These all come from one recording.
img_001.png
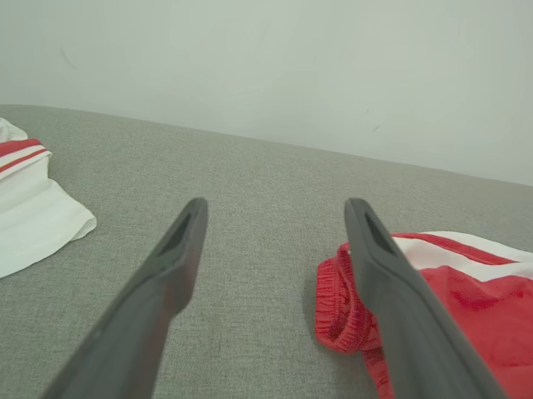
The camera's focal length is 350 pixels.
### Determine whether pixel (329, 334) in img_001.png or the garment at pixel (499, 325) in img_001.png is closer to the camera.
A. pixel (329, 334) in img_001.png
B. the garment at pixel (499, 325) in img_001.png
A

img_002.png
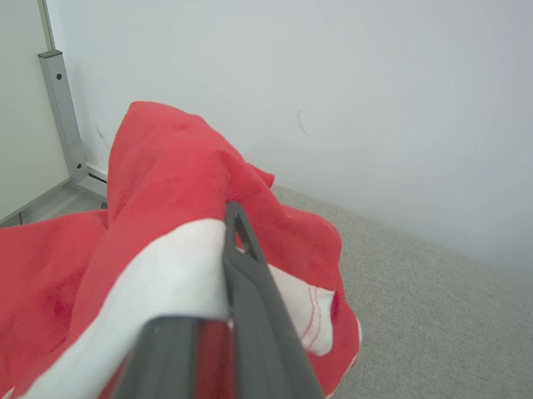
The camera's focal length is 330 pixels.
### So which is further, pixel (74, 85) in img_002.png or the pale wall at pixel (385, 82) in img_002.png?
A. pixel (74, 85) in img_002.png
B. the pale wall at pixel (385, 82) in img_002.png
A

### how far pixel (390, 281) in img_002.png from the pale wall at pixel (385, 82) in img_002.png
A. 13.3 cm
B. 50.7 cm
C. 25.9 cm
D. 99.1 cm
C

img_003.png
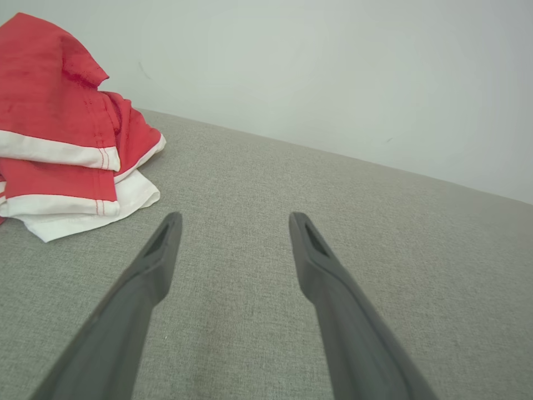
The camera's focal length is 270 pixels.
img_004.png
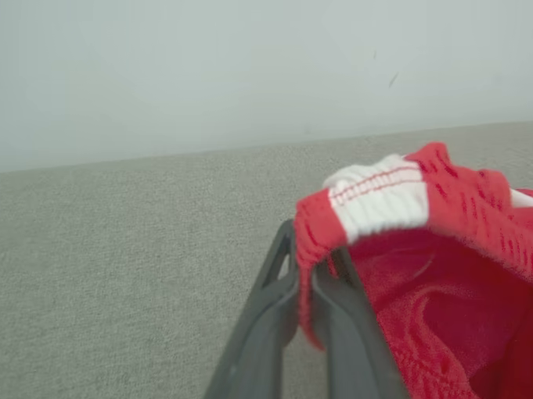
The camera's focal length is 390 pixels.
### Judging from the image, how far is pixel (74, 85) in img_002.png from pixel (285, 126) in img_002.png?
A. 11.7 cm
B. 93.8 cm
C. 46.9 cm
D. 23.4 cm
C

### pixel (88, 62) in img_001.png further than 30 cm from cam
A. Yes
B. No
A

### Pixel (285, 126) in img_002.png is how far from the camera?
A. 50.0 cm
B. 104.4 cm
A

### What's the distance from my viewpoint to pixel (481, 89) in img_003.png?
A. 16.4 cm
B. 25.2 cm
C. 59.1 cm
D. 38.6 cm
C

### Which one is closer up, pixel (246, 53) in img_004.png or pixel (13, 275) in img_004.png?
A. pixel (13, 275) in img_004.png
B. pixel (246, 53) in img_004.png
A

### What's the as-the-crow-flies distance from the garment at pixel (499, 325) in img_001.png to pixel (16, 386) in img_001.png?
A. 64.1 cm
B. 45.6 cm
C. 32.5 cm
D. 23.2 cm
C

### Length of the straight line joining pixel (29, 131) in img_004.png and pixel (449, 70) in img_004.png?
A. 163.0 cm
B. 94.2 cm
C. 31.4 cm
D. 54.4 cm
D

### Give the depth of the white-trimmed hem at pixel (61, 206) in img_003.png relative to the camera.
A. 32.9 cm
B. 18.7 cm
B

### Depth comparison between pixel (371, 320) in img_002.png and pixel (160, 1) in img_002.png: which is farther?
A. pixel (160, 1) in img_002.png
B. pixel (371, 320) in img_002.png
A

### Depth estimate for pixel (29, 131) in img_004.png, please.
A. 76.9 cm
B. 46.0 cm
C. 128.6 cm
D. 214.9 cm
B

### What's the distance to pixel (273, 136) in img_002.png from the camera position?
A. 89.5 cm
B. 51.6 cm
B

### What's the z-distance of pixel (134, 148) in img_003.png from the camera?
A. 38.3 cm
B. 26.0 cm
B

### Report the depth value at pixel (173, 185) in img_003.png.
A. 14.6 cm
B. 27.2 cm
B

